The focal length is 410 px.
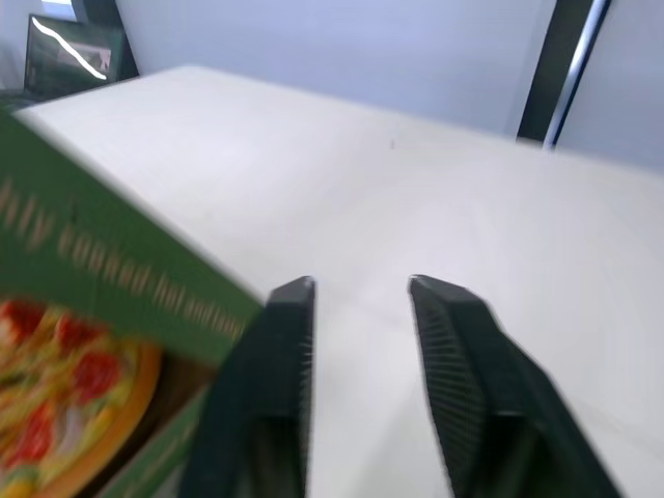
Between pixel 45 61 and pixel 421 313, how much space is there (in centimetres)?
137.6

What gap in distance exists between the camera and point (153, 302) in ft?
0.448

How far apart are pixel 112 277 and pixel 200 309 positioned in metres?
0.039

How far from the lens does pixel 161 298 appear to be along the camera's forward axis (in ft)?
0.456

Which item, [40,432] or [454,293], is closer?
[454,293]

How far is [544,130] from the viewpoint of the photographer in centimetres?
65.9

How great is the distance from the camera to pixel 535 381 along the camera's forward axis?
2.51 inches

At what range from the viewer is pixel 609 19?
543mm

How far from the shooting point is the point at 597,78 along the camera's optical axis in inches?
23.06

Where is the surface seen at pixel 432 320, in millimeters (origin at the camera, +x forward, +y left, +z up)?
(84, -21, -15)

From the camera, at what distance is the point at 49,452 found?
0.185 metres

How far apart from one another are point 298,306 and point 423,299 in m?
0.030

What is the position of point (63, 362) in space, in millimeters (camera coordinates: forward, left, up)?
(222, 147, -62)

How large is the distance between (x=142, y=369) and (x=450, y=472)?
0.198m

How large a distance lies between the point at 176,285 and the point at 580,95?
0.684 m

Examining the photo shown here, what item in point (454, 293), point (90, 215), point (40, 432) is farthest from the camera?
point (40, 432)

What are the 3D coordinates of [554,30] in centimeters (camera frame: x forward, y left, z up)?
(57.8, -32.2, 31.5)

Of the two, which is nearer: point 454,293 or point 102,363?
point 454,293

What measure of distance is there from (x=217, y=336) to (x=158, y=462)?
71 millimetres

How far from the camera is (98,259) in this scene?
0.389 feet

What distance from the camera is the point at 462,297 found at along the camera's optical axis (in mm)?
79

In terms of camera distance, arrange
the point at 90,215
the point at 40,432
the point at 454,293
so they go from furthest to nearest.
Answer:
the point at 40,432 > the point at 90,215 > the point at 454,293
